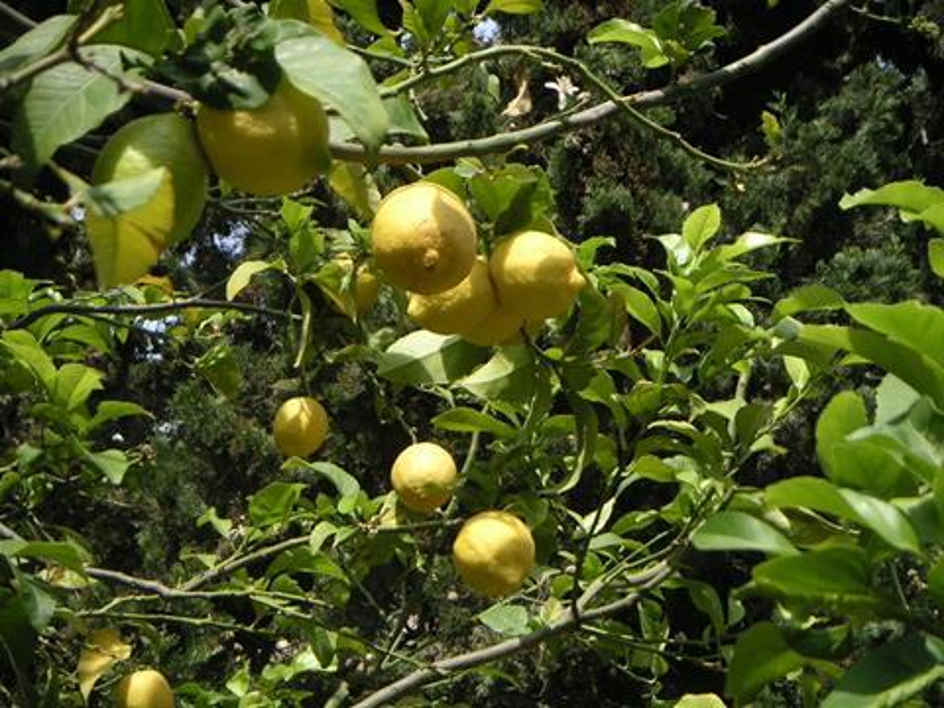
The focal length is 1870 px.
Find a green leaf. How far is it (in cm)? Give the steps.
Location: (846, 508)
Edge pixels: (771, 484), (917, 535)
Size in pixels = sqrt((917 - 771)^2 + (535 - 484)^2) = 155 px
Physical size: about 8.4 cm
Distance from the camera = focal length * physical size / size in pixels = 1870 * 8.4 / 155 = 101.3 cm
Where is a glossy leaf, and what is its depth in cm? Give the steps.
Location: (823, 581)
Edge pixels: (752, 573), (885, 600)
Size in pixels = sqrt((885 - 752)^2 + (600 - 573)^2) = 136 px
Physical size: about 7.7 cm
Distance from the camera = focal length * physical size / size in pixels = 1870 * 7.7 / 136 = 105.9 cm
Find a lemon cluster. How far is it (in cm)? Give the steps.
Location: (467, 276)
Edge pixels: (372, 227), (567, 309)
Size in pixels = sqrt((567 - 372)^2 + (309 - 227)^2) = 212 px
Physical size: about 14.7 cm
Distance from the camera = focal length * physical size / size in pixels = 1870 * 14.7 / 212 = 129.7 cm
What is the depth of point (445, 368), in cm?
148.2
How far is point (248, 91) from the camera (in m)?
1.03
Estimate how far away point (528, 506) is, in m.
1.74
